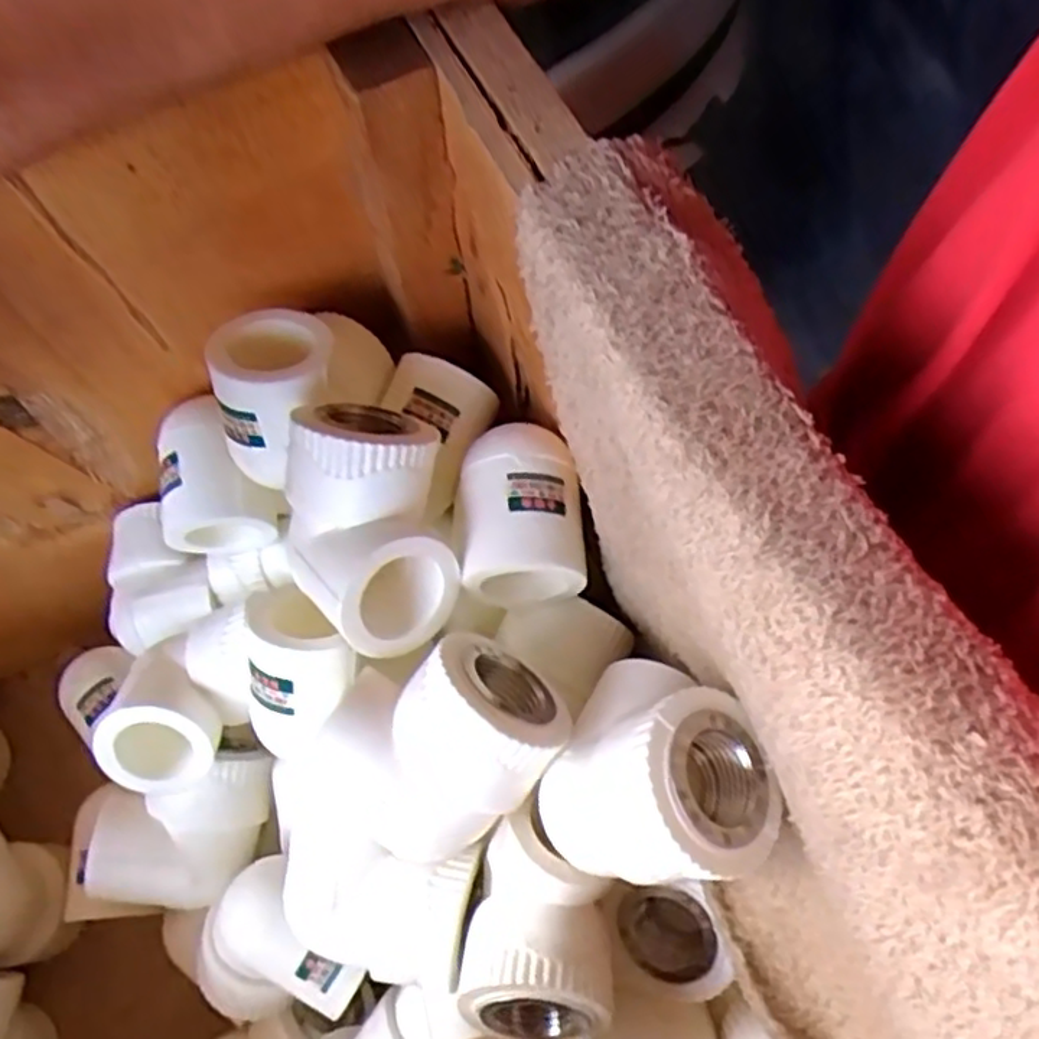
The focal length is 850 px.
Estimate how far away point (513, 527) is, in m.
0.23
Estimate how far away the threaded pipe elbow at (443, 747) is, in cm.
21.9
